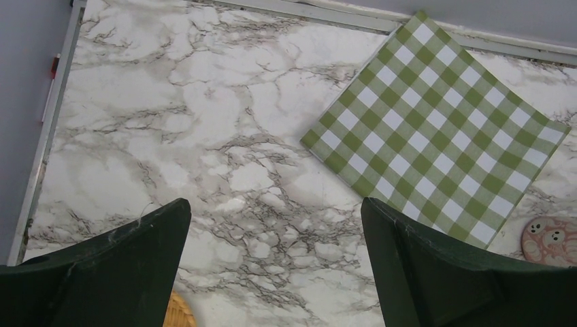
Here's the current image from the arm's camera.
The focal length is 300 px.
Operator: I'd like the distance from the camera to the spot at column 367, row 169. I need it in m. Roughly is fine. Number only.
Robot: 0.41
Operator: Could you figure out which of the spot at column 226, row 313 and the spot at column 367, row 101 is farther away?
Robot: spot at column 367, row 101
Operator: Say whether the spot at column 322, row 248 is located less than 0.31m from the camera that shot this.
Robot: no
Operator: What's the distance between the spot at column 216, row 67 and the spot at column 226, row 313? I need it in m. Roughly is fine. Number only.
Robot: 0.34
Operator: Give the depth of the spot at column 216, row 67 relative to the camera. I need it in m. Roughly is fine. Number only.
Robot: 0.42
